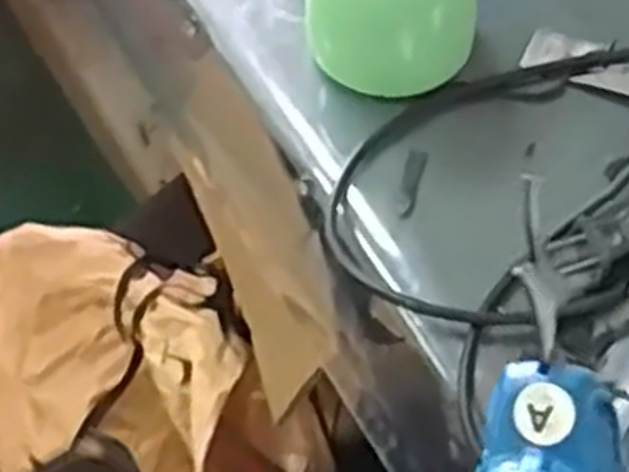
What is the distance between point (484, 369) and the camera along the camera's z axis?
0.47 m

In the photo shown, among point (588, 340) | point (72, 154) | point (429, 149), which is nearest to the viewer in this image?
point (588, 340)

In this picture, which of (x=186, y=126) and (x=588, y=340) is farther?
(x=186, y=126)

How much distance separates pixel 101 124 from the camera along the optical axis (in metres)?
1.42

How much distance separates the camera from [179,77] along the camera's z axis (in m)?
1.36

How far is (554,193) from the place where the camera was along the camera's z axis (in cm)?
50.5

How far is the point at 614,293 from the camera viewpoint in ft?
1.55

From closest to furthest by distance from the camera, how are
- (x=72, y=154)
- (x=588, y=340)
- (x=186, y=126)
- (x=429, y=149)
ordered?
(x=588, y=340) → (x=429, y=149) → (x=186, y=126) → (x=72, y=154)

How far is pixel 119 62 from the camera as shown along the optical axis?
4.611 ft

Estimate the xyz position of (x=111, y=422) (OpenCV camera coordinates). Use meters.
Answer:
(-0.196, 0.180, 1.118)

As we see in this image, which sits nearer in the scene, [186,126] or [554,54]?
[554,54]

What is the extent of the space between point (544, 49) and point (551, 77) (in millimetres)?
19

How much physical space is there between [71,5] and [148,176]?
0.915ft

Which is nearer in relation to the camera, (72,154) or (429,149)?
(429,149)

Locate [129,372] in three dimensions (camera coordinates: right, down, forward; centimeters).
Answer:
(-17.6, 13.0, 109.9)

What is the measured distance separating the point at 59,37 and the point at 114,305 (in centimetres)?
55.7

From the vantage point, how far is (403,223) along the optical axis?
0.50 metres

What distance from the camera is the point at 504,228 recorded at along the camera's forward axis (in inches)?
19.47

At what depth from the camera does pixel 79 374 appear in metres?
1.14

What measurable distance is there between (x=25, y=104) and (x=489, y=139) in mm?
1233

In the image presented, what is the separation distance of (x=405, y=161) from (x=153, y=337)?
0.53m

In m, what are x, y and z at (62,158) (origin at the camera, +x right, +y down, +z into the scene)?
(-0.357, -0.112, 1.611)

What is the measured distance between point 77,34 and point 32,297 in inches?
17.73
